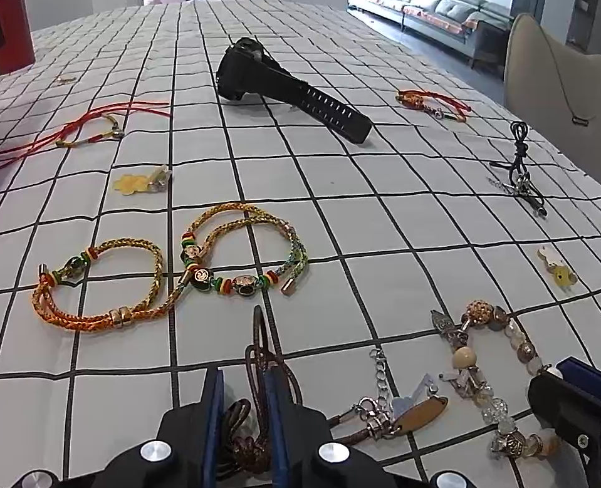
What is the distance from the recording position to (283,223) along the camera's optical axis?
0.614ft

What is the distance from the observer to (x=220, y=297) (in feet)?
0.506

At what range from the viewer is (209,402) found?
0.094 metres

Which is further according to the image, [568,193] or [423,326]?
[568,193]

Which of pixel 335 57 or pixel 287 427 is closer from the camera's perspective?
pixel 287 427

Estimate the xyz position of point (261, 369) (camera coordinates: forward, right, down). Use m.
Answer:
(0.129, -0.013, 0.044)

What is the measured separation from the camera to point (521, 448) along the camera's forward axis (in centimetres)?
11.4

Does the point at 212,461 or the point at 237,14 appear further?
the point at 237,14

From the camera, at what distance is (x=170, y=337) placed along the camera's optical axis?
0.448 ft

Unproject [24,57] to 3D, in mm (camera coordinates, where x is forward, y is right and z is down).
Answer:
(443, -418, -314)

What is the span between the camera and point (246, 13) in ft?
2.386

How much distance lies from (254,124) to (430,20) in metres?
5.116

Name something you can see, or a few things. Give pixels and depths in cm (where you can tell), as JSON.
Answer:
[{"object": "brown cord necklace", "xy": [254, 365]}, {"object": "red bottle", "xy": [6, 19], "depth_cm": 38.3}, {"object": "checked tablecloth", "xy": [370, 251], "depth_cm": 18.6}, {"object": "black watch", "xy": [288, 88], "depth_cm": 28.6}, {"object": "gold pendant", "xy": [417, 412], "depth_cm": 12.3}]

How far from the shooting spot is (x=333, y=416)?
122mm

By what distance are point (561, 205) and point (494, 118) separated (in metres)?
0.161

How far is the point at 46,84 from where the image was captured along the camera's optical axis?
1.189 feet

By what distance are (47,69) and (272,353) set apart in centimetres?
52.6

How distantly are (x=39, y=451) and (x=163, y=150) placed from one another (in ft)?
0.650
